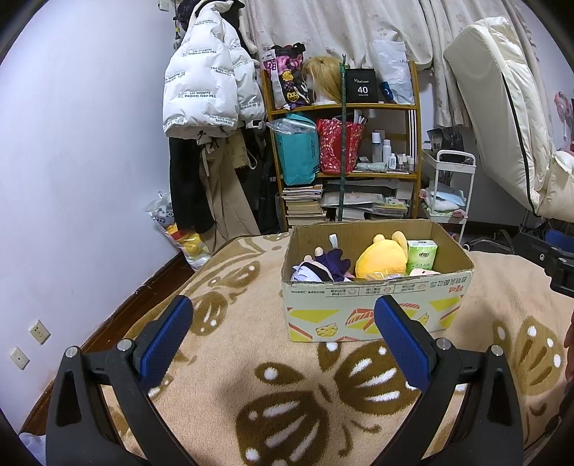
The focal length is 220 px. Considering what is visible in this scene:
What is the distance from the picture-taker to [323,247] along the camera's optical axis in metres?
0.36

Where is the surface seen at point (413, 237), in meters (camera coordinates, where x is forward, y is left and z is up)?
(0.331, -0.219, -0.007)

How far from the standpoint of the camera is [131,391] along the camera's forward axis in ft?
0.13

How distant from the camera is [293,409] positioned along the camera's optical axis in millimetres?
196

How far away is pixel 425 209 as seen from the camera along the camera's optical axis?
0.85 meters

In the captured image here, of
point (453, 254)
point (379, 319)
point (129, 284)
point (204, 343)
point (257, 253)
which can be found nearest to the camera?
point (379, 319)

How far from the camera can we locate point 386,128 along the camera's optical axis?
1.03m

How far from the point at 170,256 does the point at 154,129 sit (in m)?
0.73

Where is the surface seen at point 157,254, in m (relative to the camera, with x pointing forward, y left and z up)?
(1.084, 0.702, -0.113)

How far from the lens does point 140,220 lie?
96.2cm

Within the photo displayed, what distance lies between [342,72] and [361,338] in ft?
3.20

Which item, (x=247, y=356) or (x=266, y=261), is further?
(x=266, y=261)

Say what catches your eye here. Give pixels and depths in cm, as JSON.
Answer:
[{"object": "purple-and-white doll", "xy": [323, 267], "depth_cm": 28.9}, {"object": "toy-filled bag", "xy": [179, 236], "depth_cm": 103.3}, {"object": "yellow plush", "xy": [380, 259], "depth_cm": 31.2}, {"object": "green tissue pack", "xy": [423, 254], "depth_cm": 30.5}, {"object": "white puffer jacket", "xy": [204, 96], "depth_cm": 62.5}, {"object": "open cardboard box", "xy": [356, 306], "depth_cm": 23.2}]

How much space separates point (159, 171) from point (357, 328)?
1.17 metres

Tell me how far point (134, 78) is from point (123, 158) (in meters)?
0.45

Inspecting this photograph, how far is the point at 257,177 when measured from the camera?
45.69 inches

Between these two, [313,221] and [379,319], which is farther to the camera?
[313,221]

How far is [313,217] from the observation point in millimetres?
1111
